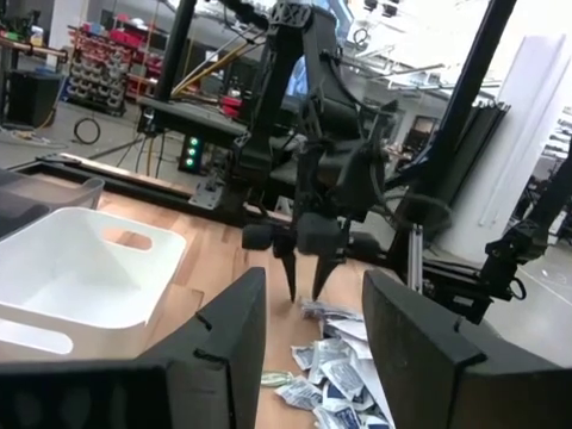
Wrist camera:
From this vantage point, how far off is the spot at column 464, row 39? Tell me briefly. The depth of the spot at column 464, row 39 is 402.0 centimeters.
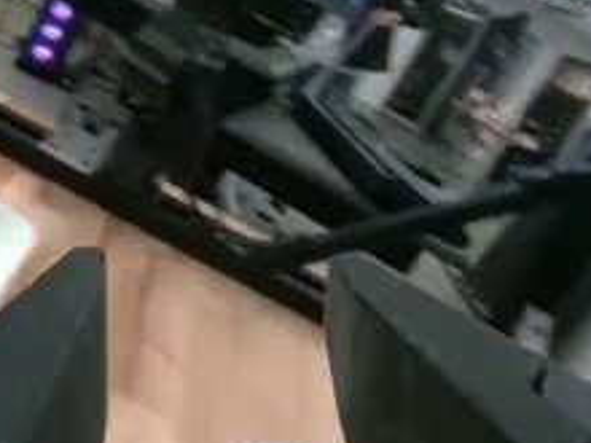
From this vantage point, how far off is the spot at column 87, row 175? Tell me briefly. The depth of the spot at column 87, row 175 is 68.1 centimeters.
